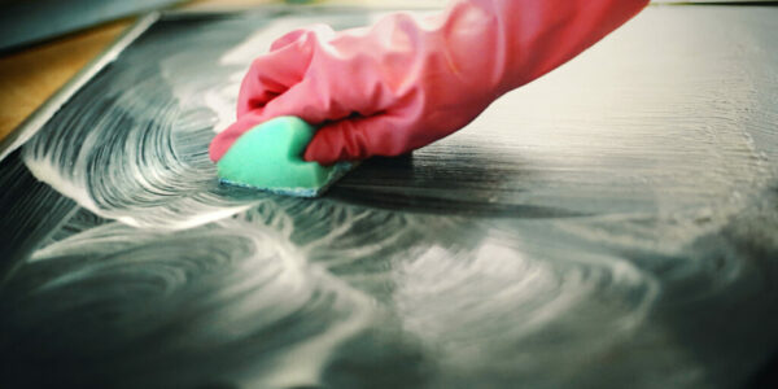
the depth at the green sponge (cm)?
49.6 cm.
